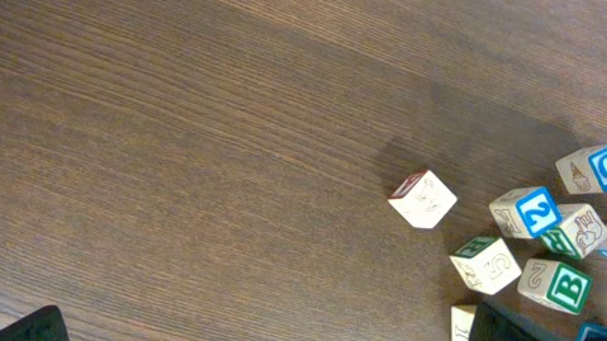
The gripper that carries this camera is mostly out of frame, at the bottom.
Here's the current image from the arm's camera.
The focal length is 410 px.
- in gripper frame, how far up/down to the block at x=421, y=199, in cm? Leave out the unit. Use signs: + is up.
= -6.8
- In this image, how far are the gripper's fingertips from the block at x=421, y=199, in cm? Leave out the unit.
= 22.6
